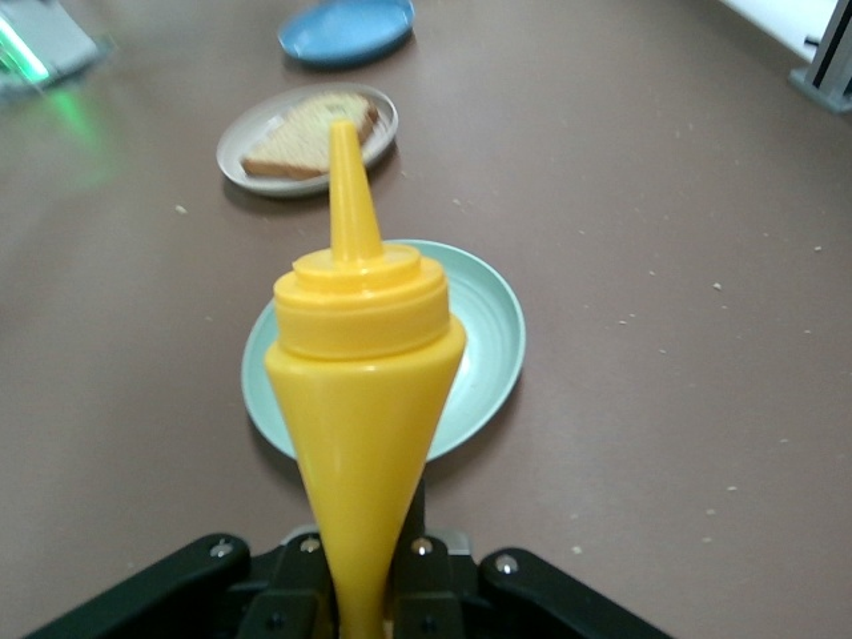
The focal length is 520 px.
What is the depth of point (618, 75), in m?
0.59
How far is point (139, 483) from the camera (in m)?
0.34
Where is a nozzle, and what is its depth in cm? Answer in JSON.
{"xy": [356, 238], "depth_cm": 10.9}
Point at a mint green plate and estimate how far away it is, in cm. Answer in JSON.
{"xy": [483, 300], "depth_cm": 38.7}
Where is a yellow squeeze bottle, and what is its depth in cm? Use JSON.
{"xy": [365, 356], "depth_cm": 10.4}
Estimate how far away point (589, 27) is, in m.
0.68
